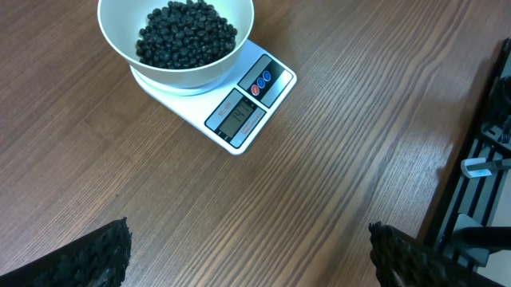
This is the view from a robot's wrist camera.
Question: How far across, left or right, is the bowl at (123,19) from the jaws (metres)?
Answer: 0.159 to the left

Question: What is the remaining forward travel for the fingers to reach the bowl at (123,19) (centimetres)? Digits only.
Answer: 26.9

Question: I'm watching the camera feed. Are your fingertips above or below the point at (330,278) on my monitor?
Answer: above

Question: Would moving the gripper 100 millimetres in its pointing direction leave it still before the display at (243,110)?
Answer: yes

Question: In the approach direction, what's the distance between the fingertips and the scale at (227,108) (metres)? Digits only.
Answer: 0.255

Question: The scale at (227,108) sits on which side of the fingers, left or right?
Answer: left

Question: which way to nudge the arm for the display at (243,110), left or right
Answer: left

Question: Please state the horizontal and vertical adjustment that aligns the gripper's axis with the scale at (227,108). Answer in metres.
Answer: 0.037 to the left, 0.034 down

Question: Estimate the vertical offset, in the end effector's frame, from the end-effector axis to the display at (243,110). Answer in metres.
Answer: 0.038 down

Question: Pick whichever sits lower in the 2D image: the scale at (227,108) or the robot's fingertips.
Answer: the robot's fingertips

